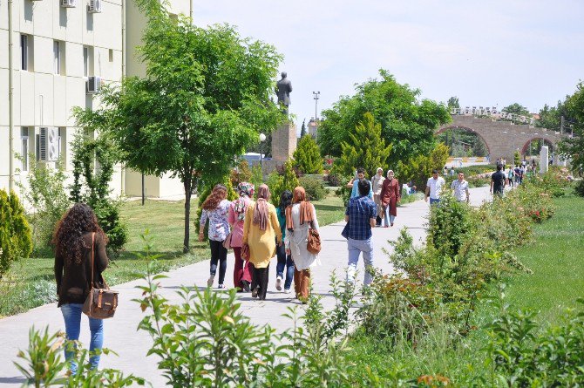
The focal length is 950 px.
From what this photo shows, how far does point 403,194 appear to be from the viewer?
40.1 metres

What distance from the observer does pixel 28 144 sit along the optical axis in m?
27.8

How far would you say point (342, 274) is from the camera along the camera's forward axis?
14.8 meters

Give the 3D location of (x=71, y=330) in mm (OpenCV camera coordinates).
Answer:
(-1825, 1130, 7855)

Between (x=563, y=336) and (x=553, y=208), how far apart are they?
22436 millimetres

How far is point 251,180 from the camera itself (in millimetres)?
27406

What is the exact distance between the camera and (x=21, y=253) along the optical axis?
1537 cm

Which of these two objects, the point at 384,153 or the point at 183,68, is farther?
the point at 384,153

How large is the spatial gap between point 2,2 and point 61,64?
14.3ft

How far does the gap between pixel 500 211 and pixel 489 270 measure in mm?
7669

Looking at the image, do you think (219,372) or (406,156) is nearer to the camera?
(219,372)

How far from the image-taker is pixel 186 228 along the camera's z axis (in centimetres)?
1927

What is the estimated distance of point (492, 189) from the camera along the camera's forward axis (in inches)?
1111

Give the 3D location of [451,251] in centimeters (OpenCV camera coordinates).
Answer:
(234, 84, 1390)

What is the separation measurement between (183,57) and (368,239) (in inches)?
275

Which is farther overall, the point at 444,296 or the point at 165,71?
the point at 165,71

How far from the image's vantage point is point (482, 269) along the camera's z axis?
459 inches

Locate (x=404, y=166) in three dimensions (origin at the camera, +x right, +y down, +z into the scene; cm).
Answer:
(493, -123, 4191)

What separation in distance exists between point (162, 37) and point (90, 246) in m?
11.2

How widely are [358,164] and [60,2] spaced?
11629 millimetres

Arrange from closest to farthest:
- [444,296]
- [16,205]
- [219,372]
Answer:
[219,372]
[444,296]
[16,205]

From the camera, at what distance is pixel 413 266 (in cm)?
1085

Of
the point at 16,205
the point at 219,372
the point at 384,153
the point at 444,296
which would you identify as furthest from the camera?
the point at 384,153
